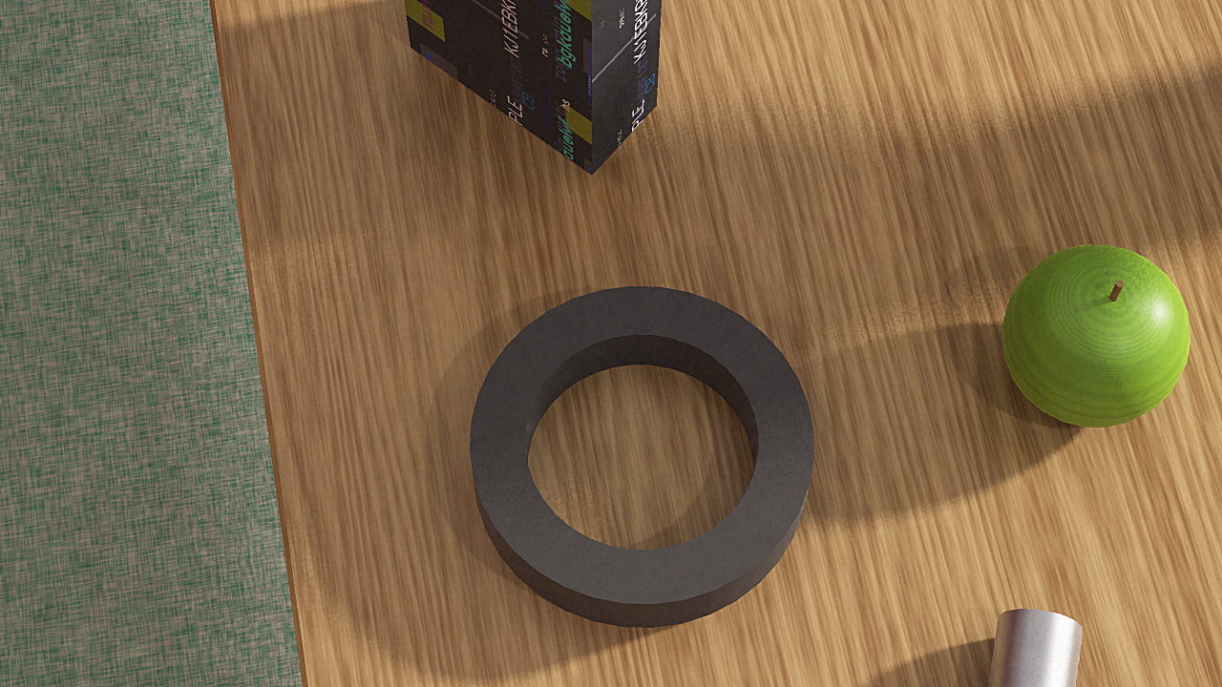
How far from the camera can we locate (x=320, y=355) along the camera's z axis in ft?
2.487

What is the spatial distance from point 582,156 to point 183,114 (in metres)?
0.890

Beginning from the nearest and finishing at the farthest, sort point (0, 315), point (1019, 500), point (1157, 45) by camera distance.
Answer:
point (1019, 500) → point (1157, 45) → point (0, 315)

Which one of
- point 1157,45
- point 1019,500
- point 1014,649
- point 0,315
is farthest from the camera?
point 0,315

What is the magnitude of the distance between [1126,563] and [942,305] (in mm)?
109

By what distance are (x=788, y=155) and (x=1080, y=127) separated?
10.7cm

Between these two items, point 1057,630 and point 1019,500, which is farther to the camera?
point 1019,500

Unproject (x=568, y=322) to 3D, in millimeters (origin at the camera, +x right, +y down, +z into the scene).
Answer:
(-14, -7, 737)

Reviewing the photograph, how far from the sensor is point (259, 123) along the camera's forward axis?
0.797m

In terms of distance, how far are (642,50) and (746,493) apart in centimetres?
15.8

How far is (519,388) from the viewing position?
727 millimetres

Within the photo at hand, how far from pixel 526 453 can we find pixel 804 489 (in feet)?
0.303

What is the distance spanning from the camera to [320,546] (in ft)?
2.390

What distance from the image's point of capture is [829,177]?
789 millimetres

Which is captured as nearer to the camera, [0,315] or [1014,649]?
[1014,649]

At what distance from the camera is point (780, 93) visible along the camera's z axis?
0.804 metres

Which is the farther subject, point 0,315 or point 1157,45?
point 0,315

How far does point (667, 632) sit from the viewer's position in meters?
0.717

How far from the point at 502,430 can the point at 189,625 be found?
2.561 ft

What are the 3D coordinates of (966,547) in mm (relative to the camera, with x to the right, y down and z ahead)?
(117, 67, 730)

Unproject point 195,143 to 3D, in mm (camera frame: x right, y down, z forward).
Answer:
(-301, -145, 1602)

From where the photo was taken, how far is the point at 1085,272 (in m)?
0.712

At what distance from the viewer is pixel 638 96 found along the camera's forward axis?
0.778 metres
